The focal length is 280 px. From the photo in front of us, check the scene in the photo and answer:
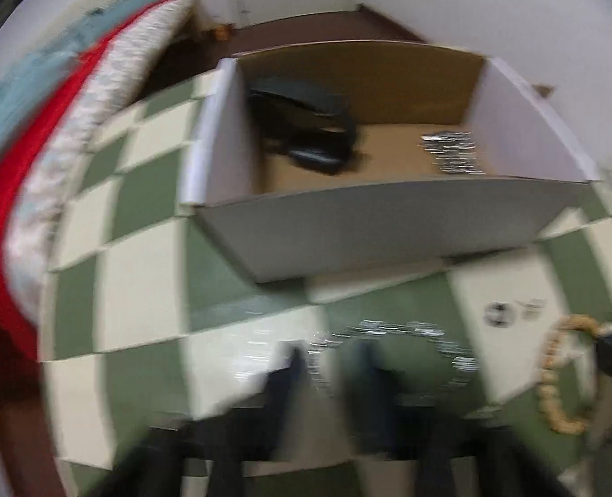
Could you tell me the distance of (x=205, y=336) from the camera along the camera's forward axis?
13.5cm

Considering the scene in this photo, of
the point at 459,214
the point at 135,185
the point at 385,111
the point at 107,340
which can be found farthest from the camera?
the point at 135,185

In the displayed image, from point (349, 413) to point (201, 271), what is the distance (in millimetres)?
112

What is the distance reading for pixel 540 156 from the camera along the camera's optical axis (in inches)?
4.29

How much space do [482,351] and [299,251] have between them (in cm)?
10.7

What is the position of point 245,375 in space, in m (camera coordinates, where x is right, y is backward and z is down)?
(-0.031, -0.123, 0.062)

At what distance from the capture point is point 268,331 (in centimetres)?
13.3

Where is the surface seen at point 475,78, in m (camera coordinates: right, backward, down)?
(0.114, -0.140, -0.125)

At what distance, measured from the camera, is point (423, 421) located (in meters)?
0.063

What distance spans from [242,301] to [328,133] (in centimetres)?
10.8

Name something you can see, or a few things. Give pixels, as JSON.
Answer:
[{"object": "silver chain bracelet", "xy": [397, 348]}]

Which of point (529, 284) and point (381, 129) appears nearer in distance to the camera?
point (529, 284)

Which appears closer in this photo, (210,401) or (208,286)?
(210,401)

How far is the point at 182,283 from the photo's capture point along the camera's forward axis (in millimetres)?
152

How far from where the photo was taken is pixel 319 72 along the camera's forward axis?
146mm

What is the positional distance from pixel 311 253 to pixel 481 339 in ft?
0.328

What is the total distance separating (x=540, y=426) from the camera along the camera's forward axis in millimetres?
86

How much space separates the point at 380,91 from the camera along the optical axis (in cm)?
15.9
